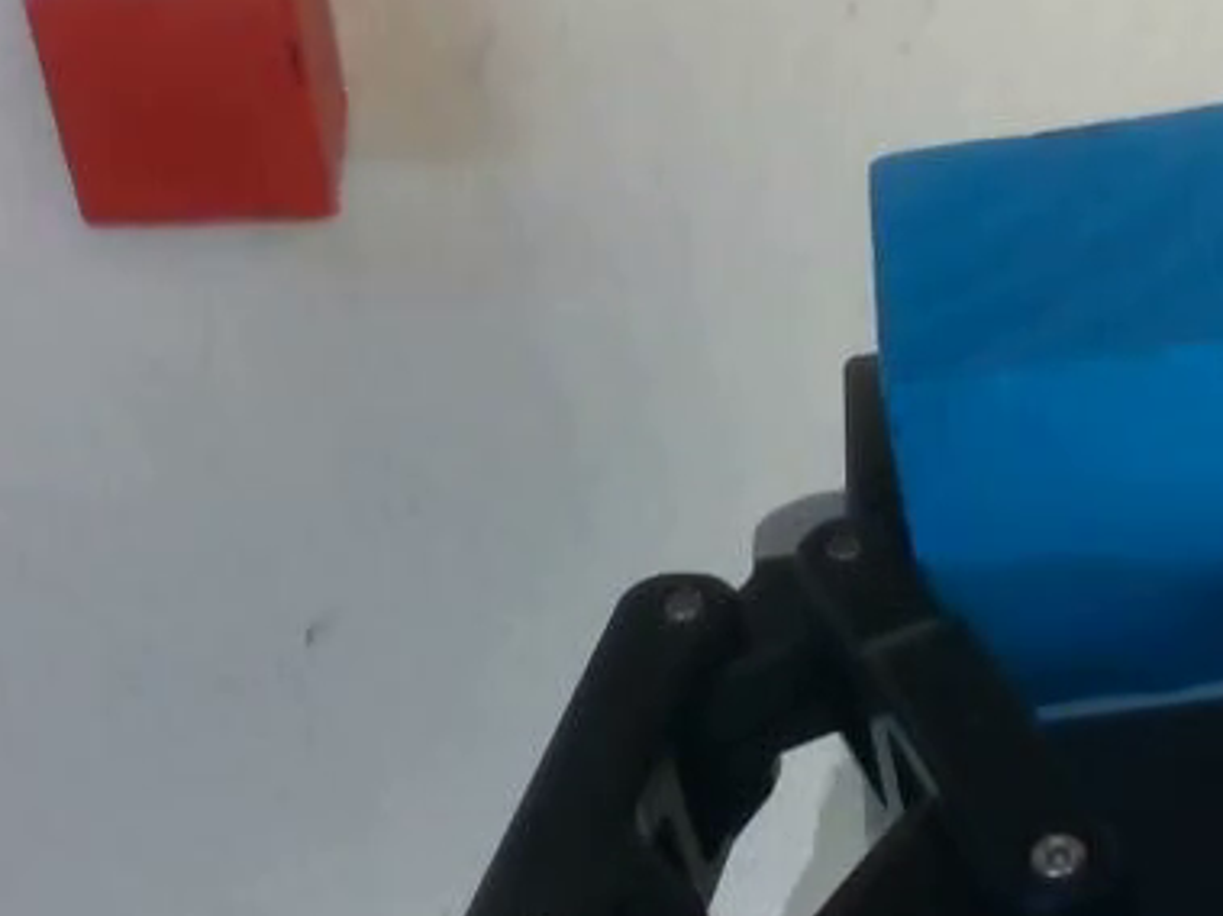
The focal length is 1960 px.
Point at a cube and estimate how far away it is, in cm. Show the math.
Location: (179, 11)
Edge pixels: (38, 59), (335, 48)
Span in the image = sqrt((335 - 38)^2 + (59 - 48)^2) = 297 px
Actual span: about 5.7 cm
Depth = focal length * actual span / span in the image = 1960 * 5.7 / 297 = 37.6 cm
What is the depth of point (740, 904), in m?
0.63
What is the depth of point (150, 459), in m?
0.49
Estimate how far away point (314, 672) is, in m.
0.55
